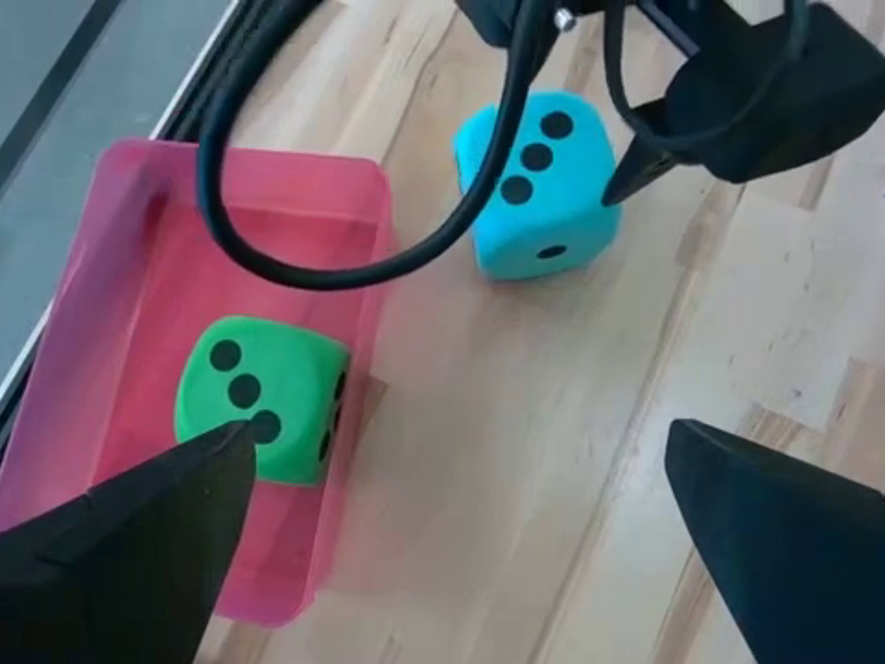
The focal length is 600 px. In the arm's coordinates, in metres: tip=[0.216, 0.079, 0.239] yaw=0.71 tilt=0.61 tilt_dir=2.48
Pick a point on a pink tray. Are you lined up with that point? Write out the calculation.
Pink tray: pixel (129, 296)
Spot straight below the gripper: (488, 475)
Gap right in the image ≈ -0.238 m
Gap up in the image ≈ 0.120 m
Image right, in the arm's axes = (cos(yaw), sin(yaw)) = (cos(0.71), sin(0.71)) = (0.758, 0.652)
Image up, in the arm's axes = (-sin(yaw), cos(yaw)) = (-0.652, 0.758)
Move = gap right · image right + gap up · image up = -0.238 · (0.758, 0.652) + 0.120 · (-0.652, 0.758) = (-0.259, -0.064) m
Goal = tip + move = (0.216, 0.079) + (-0.259, -0.064) = (-0.043, 0.015) m
Distance to move = √((-0.259)² + (-0.064)²) = 0.267 m
Lined up (within 0.02 m)? 0.267 ≥ 0.02, so no
